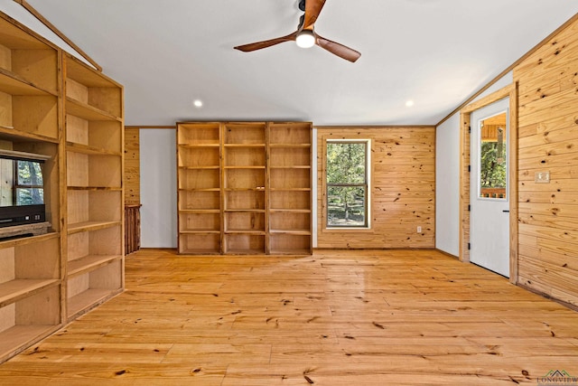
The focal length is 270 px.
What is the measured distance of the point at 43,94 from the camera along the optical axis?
210 centimetres

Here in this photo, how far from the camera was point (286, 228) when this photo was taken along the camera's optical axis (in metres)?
4.95

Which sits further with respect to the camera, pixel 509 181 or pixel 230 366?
pixel 509 181

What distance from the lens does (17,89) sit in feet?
6.57

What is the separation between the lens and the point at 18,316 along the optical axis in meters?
2.13

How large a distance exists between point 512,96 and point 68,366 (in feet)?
16.1

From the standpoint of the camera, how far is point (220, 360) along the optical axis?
5.84 ft

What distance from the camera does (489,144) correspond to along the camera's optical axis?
12.4 ft

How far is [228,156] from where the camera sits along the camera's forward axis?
16.1ft

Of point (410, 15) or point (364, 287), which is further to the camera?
point (364, 287)

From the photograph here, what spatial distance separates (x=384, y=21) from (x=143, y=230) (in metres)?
4.94

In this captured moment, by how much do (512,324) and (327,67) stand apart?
3.17 meters

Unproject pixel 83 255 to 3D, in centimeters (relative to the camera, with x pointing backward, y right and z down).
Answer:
(-284, -215, 65)

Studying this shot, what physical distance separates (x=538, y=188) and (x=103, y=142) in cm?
467

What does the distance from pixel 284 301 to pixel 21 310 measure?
7.06 ft

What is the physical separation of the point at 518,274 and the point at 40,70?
5098 mm

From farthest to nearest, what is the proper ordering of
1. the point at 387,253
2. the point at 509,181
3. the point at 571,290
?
the point at 387,253, the point at 509,181, the point at 571,290

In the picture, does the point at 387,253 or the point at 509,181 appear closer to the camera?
the point at 509,181

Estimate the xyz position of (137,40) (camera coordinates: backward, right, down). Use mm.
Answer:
(-2906, -1625, -1639)

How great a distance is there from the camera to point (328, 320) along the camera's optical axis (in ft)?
7.54

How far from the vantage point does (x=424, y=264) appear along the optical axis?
13.3ft

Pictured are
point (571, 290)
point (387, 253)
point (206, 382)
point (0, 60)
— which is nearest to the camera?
point (206, 382)

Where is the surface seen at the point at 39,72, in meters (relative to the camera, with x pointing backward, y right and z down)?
(-2.12, -1.96, -0.94)
